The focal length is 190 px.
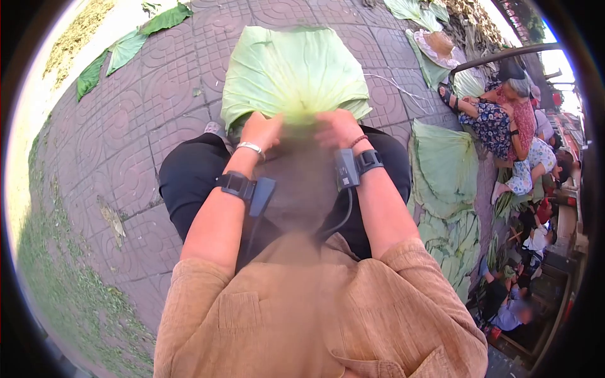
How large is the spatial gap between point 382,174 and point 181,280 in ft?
1.179

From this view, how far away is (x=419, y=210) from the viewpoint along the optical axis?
917 millimetres

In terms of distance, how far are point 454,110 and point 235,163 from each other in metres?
1.347

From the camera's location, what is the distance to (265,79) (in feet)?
1.367

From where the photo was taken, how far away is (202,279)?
0.659 ft

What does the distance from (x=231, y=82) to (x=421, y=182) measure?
96.0 centimetres

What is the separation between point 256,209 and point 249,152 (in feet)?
0.309

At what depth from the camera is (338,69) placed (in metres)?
0.453

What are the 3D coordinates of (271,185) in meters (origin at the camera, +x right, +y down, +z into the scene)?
(-0.049, -0.008, 0.320)

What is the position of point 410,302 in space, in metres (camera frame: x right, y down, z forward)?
(0.131, 0.134, 0.175)

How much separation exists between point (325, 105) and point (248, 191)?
270mm

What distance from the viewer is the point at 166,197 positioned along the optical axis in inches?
11.13

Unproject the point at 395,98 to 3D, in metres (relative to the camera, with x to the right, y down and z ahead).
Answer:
(0.485, -0.464, 0.818)

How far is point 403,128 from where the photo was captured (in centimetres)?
84.3

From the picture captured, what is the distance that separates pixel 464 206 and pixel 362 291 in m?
1.217

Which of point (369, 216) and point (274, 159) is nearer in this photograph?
point (369, 216)

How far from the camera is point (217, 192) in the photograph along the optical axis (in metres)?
0.287

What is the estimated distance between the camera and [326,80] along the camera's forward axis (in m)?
0.437

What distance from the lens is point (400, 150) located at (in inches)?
14.50
